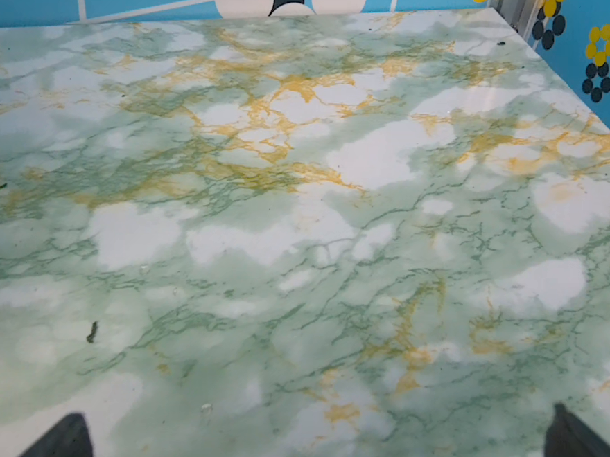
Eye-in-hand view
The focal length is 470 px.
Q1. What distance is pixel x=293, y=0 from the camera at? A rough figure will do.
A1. 42 cm

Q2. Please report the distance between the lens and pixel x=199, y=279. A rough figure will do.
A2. 22 cm

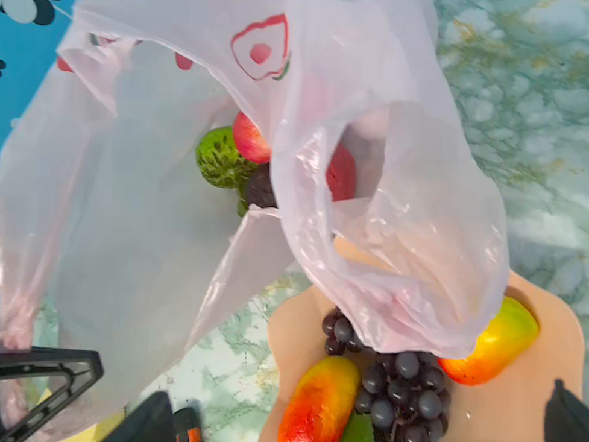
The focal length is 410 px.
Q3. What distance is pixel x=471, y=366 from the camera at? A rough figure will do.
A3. 28 cm

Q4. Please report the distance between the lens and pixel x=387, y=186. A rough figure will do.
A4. 20 cm

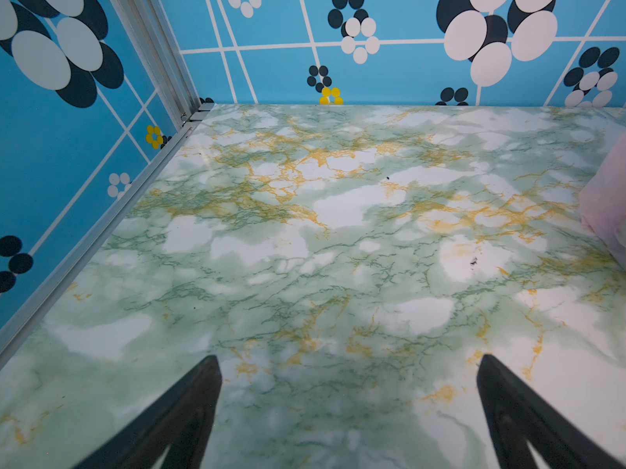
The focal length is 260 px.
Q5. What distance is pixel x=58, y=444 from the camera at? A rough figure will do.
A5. 17 cm

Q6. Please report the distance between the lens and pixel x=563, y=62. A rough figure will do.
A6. 32 cm

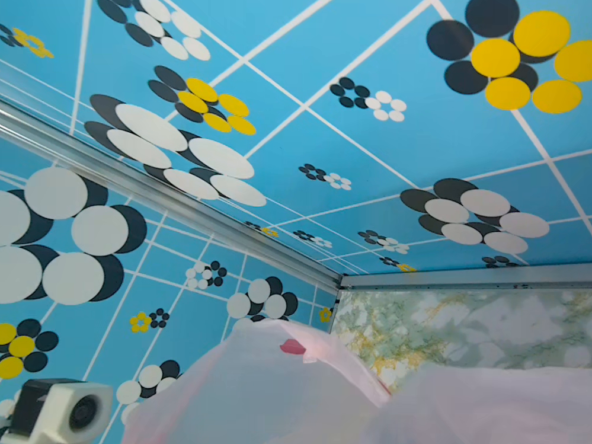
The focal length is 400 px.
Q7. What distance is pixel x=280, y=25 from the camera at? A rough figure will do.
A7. 32 cm

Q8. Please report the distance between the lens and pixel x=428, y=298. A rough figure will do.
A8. 60 cm

